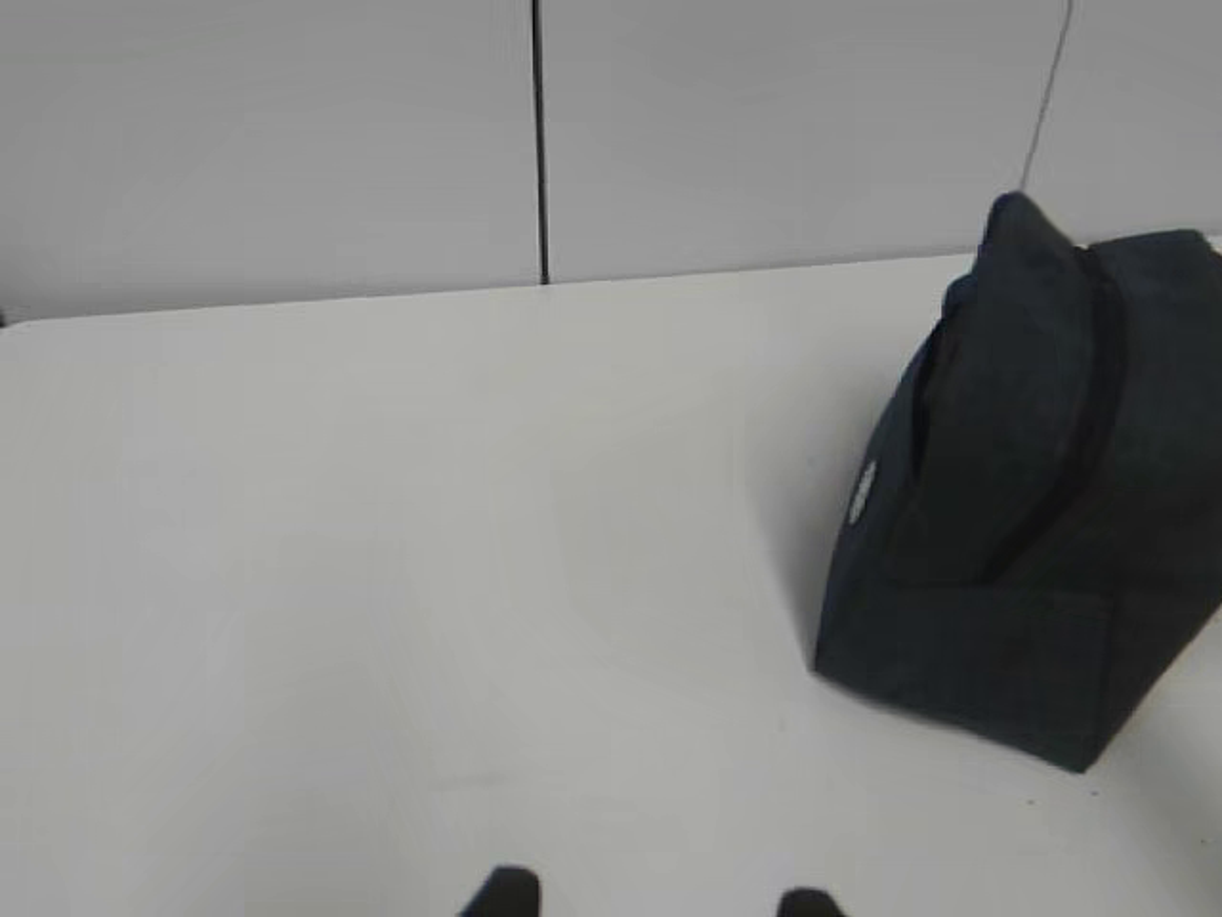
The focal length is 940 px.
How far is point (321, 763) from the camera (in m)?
0.405
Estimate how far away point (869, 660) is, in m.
0.415
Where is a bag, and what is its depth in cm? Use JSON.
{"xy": [1032, 554], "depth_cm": 36.8}
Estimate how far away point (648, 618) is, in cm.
46.3
